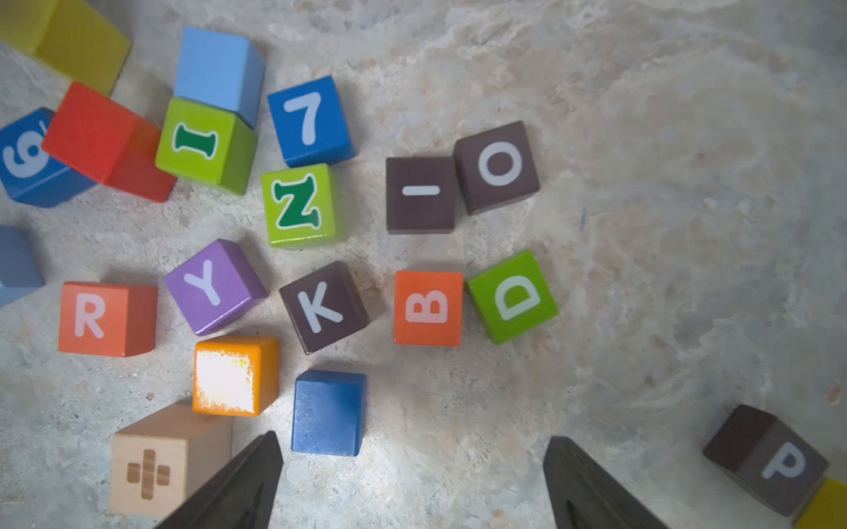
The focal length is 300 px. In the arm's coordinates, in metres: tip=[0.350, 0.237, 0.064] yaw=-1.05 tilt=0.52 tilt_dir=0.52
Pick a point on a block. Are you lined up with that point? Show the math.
Block: pixel (215, 289)
Spot straight below the gripper: (412, 397)
Offset right in the picture: about -0.088 m
Offset up in the picture: about 0.048 m
Picture right, in the arm's axes = (cos(yaw), sin(yaw)) = (cos(-1.05), sin(-1.05)) = (0.498, -0.867)
Picture up, in the arm's axes = (-sin(yaw), cos(yaw)) = (0.867, 0.498)
Move = offset right * picture right + offset up * picture up = -0.088 * (0.498, -0.867) + 0.048 * (0.867, 0.498) = (-0.002, 0.100) m
Target = tip + move = (0.350, 0.237) + (-0.002, 0.100) = (0.348, 0.337) m
Length of the move = sqrt((-0.002)^2 + 0.100^2) = 0.100 m
Lined up (within 0.02 m)? 0.100 >= 0.02, so no
